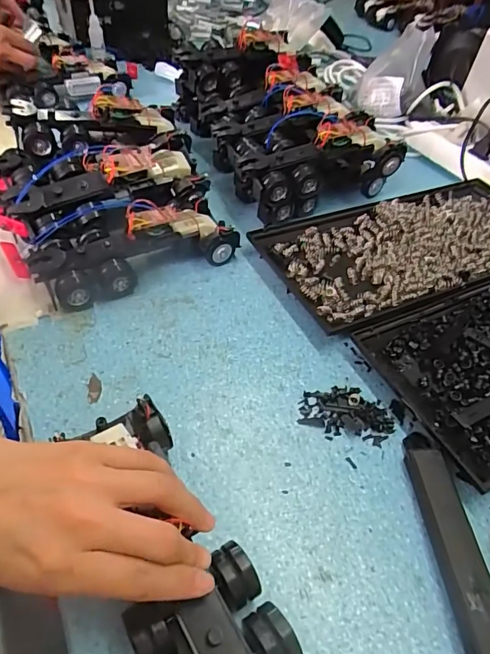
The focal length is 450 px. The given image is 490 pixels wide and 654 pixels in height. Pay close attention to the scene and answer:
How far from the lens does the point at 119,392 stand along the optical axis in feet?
1.17

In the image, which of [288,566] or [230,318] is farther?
[230,318]

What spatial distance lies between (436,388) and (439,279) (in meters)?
0.13

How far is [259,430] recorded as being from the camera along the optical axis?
0.35 meters

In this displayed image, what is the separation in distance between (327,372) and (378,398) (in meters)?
0.05

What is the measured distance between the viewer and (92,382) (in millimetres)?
359

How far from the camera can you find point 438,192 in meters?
0.58

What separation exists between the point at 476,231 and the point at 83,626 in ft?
1.75

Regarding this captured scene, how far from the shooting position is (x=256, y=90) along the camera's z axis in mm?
606

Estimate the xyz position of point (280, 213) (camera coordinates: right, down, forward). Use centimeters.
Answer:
(4.1, -13.1, 52.6)

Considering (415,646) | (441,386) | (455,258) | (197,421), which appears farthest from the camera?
(455,258)

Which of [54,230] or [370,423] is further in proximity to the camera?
[54,230]

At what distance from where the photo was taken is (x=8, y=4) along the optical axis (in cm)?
75.7

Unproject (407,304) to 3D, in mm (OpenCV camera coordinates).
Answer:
(154, -21, 433)

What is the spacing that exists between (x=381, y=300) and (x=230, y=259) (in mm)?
158

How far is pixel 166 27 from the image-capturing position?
3.020 ft

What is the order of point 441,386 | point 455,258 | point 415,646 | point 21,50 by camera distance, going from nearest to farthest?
point 415,646
point 441,386
point 455,258
point 21,50

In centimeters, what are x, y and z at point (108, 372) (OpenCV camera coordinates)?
(-11.0, 3.7, 36.8)

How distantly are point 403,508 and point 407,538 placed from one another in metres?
0.02

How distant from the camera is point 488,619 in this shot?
0.26m

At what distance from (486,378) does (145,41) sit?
0.91m

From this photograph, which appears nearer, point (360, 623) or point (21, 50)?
point (360, 623)

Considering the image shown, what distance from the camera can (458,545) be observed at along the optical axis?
284 mm
